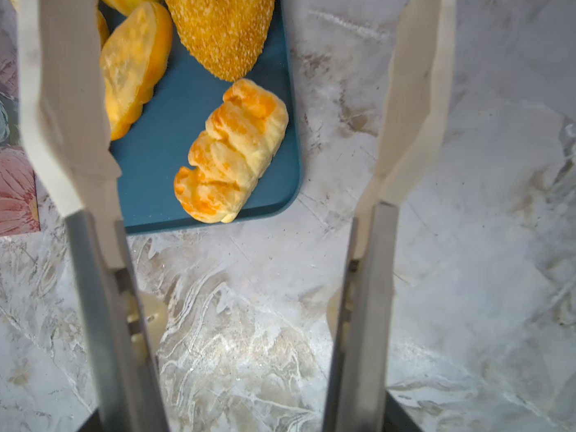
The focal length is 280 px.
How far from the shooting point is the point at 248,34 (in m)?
0.207

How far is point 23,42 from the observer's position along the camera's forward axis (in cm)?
5.3

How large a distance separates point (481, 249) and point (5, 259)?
539 millimetres

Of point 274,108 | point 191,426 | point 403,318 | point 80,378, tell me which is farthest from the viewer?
point 80,378

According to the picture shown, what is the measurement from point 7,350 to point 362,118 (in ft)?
1.732

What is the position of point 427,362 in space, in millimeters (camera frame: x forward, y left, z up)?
(231, -104, -104)

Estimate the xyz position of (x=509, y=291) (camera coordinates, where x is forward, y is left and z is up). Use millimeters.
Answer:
(219, -152, -49)

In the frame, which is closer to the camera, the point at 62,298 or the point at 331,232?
the point at 331,232

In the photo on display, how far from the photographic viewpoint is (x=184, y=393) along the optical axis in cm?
27.9

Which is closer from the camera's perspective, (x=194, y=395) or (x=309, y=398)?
(x=309, y=398)

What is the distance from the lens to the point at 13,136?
27.6 cm

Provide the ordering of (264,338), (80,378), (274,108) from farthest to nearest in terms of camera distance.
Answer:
(80,378)
(264,338)
(274,108)

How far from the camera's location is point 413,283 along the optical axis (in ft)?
0.756

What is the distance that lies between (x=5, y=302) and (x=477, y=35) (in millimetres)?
589

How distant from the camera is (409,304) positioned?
9.12 inches

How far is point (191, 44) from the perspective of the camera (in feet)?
0.716

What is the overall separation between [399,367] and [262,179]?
0.590ft

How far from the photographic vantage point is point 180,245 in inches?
10.69

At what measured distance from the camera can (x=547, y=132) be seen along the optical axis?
21.0 cm

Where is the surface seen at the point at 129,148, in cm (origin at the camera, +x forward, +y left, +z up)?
(27.2, 17.0, 6.8)

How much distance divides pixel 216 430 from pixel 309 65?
1.100 feet

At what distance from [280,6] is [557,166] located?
0.229 m

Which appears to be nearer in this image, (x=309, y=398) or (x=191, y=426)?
(x=309, y=398)
